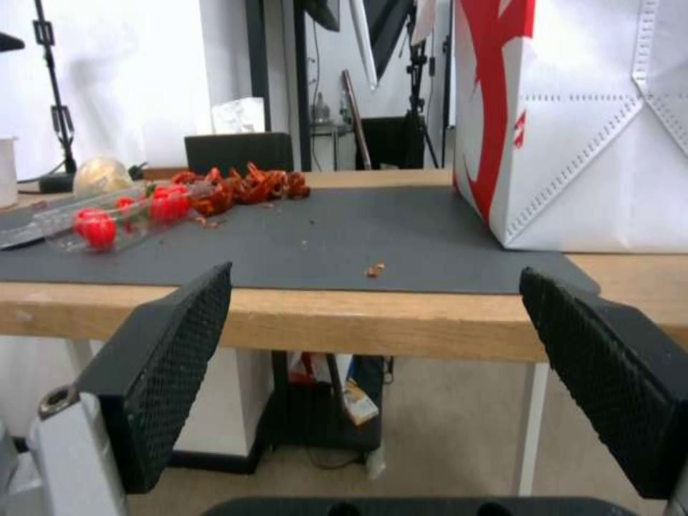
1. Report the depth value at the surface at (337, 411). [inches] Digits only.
50.0
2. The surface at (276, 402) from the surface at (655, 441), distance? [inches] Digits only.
51.9
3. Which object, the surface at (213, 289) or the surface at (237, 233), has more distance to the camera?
surface at (237, 233)
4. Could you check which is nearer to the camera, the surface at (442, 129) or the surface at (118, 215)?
surface at (118, 215)
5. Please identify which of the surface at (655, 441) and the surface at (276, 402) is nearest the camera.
surface at (655, 441)
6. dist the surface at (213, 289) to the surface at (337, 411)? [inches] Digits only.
48.6
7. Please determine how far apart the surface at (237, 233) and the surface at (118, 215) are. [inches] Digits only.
4.7
